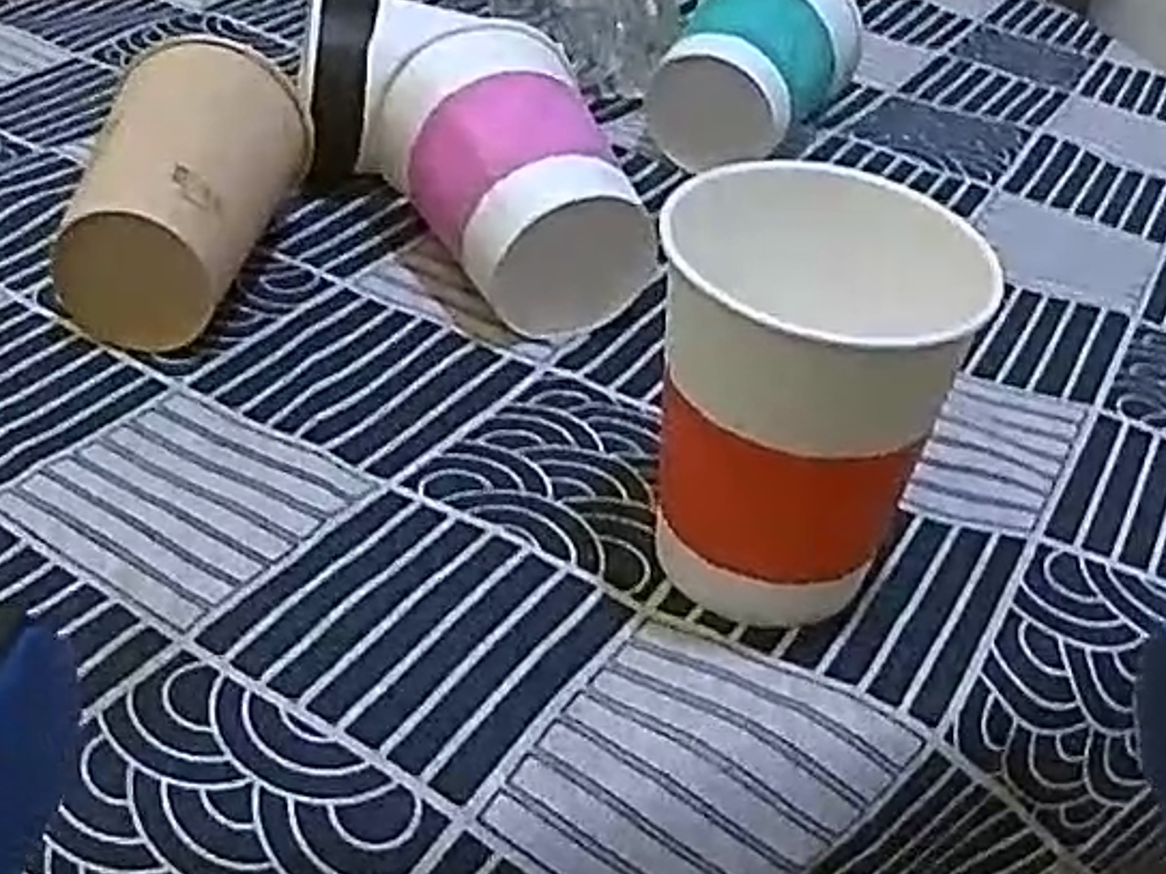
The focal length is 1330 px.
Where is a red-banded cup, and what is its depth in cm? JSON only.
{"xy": [829, 297], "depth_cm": 27.6}
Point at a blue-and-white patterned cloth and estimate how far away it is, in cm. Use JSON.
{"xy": [424, 782], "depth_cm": 25.3}
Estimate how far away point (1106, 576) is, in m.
0.318
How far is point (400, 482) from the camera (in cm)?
33.4
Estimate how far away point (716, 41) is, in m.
0.493
